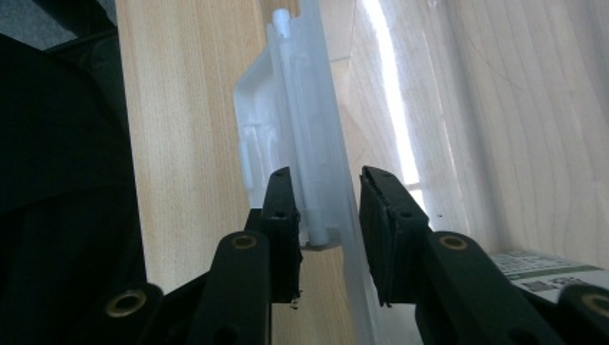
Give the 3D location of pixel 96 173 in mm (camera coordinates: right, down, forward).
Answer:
(-144, 1, 216)

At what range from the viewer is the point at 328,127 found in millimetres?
69

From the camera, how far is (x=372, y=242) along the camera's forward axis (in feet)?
0.278

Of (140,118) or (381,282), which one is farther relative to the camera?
(140,118)

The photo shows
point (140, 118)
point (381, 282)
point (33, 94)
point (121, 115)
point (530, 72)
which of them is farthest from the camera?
point (121, 115)

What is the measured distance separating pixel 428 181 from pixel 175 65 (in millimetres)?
164

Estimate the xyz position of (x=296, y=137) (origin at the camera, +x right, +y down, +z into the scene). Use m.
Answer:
(-0.002, -0.008, 0.068)

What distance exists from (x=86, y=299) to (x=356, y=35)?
0.245 metres

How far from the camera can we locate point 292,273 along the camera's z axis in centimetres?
7.5

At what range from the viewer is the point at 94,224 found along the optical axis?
209 millimetres

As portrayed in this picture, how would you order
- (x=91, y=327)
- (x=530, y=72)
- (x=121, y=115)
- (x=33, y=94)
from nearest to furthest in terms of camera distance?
(x=91, y=327), (x=530, y=72), (x=33, y=94), (x=121, y=115)

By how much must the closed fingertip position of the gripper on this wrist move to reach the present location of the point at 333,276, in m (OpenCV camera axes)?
(0.007, 0.050, 0.057)

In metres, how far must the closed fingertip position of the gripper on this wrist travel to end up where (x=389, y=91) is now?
0.091

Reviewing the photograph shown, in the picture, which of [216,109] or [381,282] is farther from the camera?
[216,109]

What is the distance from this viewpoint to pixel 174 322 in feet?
0.200

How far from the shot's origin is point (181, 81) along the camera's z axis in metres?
0.189

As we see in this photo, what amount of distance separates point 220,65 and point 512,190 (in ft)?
0.584

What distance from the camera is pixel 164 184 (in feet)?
0.604

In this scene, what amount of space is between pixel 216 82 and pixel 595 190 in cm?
21.4

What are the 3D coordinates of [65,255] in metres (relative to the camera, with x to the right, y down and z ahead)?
(-0.150, 0.052, 0.195)

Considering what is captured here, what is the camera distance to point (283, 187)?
8.5 centimetres

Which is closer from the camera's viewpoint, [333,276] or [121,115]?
[333,276]

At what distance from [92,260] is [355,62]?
8.44 inches

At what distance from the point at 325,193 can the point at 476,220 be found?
12.9 cm

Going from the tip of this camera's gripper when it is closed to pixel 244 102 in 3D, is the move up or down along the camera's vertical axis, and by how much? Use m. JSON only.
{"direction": "up", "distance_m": 0.033}

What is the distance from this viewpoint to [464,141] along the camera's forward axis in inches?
6.63

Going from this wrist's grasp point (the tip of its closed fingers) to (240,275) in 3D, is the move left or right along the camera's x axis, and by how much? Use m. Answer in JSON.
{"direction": "left", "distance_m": 0.021}
